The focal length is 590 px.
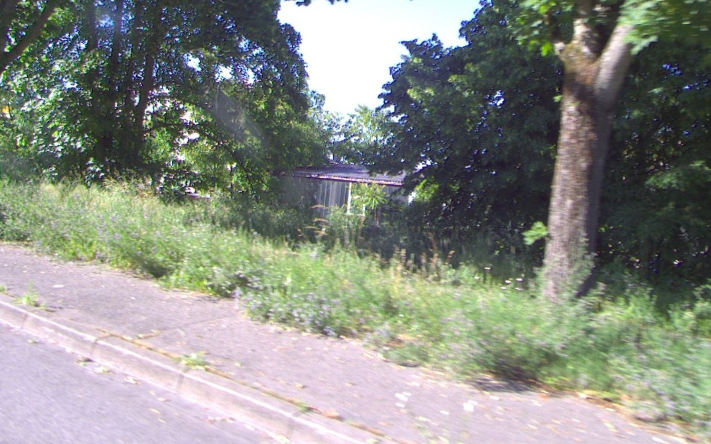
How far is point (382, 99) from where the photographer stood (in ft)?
53.6

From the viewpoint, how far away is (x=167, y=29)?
16860mm

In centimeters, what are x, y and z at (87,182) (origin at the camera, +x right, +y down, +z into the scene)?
(-744, -108, 1667)

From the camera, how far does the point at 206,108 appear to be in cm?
1729

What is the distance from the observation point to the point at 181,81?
17582 mm

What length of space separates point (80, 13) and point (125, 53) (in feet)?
13.2

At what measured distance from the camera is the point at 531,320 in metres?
5.54

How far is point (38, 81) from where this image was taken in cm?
1613

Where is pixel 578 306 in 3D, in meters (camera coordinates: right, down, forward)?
(1.92, 0.70, 5.12)

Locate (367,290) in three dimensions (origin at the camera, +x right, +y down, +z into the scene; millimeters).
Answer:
(137, 713, 6492)

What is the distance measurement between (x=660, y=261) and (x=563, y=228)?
27.8ft

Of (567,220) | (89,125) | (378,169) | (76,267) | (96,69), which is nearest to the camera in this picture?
(567,220)

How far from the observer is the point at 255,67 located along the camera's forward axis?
14998 millimetres

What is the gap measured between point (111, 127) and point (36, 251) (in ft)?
28.0

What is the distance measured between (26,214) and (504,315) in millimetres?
6912

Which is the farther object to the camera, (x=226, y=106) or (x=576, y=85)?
(x=226, y=106)

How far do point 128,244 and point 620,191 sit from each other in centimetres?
988

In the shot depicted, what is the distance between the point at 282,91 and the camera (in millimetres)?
19347

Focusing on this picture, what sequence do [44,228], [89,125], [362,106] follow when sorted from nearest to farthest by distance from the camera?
[44,228] < [89,125] < [362,106]

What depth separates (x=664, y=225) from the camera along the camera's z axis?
10.7 meters

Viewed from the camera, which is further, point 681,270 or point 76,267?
point 681,270

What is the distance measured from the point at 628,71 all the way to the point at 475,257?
4.65 metres

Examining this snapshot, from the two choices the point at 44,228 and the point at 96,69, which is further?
the point at 96,69
